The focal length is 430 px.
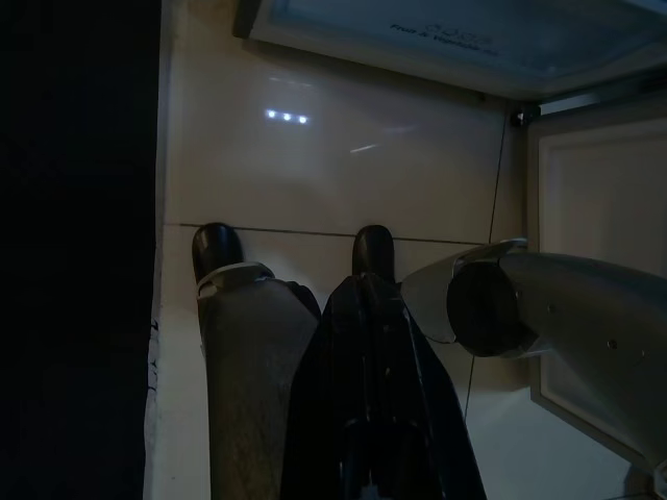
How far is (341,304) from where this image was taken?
89 mm

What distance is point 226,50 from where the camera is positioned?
0.581m

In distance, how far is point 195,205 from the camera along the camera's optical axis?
1.957 ft

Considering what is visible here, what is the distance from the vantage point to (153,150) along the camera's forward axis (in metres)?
0.563

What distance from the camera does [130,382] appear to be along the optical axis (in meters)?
0.584

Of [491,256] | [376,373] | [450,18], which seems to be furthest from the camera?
[450,18]

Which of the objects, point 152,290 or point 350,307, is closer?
point 350,307

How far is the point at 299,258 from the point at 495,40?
1.299 feet

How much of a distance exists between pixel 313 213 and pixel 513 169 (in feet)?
1.238

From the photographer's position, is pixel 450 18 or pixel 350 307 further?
pixel 450 18

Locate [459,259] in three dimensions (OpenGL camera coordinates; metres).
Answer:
(0.108, -0.009, -0.371)

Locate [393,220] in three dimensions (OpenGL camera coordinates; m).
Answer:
(0.094, 0.047, -0.699)

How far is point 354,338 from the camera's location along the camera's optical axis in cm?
7.8

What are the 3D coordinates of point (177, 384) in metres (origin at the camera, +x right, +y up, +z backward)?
(-0.231, -0.198, -0.615)

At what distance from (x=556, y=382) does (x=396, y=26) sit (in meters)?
0.579

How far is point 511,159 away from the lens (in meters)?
0.752

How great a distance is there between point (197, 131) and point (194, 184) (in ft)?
0.240

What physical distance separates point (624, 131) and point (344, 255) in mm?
414

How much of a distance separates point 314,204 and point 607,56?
42.8cm

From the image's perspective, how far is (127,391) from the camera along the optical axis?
1.916ft

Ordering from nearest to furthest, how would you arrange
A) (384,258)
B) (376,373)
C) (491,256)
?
1. (376,373)
2. (491,256)
3. (384,258)

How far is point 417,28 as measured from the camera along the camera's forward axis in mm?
503

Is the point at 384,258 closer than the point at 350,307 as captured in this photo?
No
